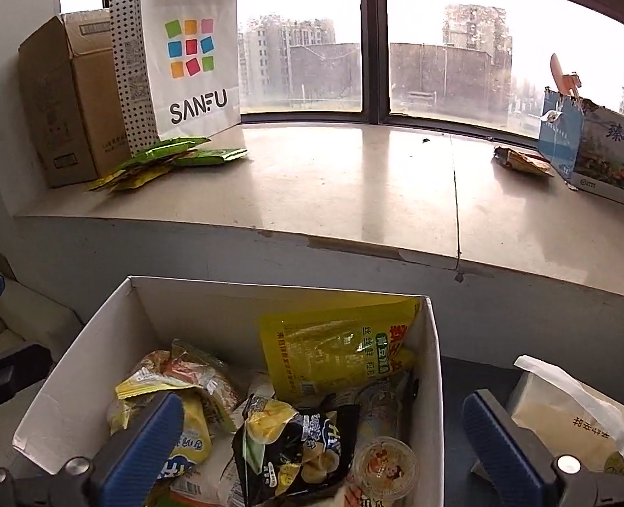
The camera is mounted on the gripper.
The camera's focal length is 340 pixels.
<question>Need depth of the point at (414, 403) from the camera. Measure in mm. No need to be exact. Answer in a sentence.</question>
<answer>The estimated depth of the point at (414, 403) from the camera is 250 millimeters.</answer>
<question>Range to the point at (564, 148) in mm? No need to be exact. Answer in a sentence.</question>
<answer>The estimated depth of the point at (564, 148) from the camera is 466 millimeters.</answer>
<question>Is the point at (330, 311) nearer to the point the photo was taken from than the point at (311, 71)? True or false?</question>
<answer>True.</answer>
<question>Pick the farther one: the point at (172, 417) or the point at (199, 76). Answer in a sentence.</question>
<answer>Between the point at (199, 76) and the point at (172, 417), the one that lies farther from the camera is the point at (199, 76).</answer>
<question>Tell me if the point at (126, 298) is nearer to the camera than 130 millimeters. True or false?</question>
<answer>False.</answer>
<question>Estimate the true distance between the point at (311, 71) and the point at (564, 148). Measure in mm. No need to be exact. Reply in plain English.</question>
<answer>Straight-line distance, the point at (311, 71) to the point at (564, 148): 612 millimeters.</answer>
